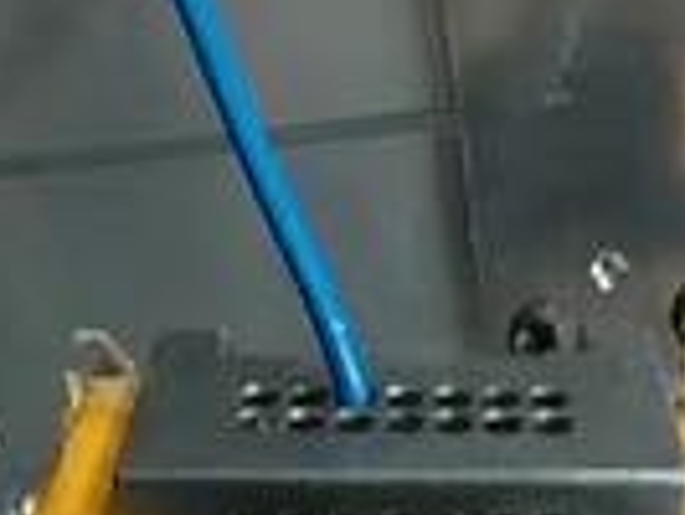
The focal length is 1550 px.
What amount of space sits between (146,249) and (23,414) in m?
0.043

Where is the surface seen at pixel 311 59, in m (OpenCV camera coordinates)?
(-0.006, -0.039, 0.311)

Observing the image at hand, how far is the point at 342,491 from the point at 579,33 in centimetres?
19.5

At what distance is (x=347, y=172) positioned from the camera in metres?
0.314

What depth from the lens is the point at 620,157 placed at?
298 millimetres

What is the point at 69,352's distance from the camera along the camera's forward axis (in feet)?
1.036

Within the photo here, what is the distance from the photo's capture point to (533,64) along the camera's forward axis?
29.9 cm

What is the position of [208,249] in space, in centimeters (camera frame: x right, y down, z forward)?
(-2.6, -0.1, 30.9)

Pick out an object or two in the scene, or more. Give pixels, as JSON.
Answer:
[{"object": "grey connector", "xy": [404, 466]}, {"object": "blue cable", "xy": [208, 38]}]

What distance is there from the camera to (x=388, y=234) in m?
0.314

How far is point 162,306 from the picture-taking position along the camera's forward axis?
0.312 meters

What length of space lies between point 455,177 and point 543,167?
0.71 inches

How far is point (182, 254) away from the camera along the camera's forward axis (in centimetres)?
31.0

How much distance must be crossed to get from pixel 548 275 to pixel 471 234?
0.057 feet

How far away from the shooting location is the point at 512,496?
0.374ft
